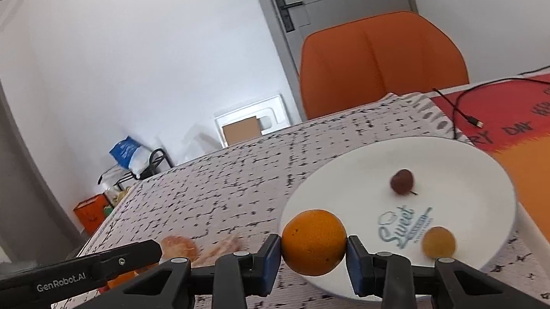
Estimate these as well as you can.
- Jaw opening for the orange at [314, 237]?
A) 28 millimeters
B) 17 millimeters
- A
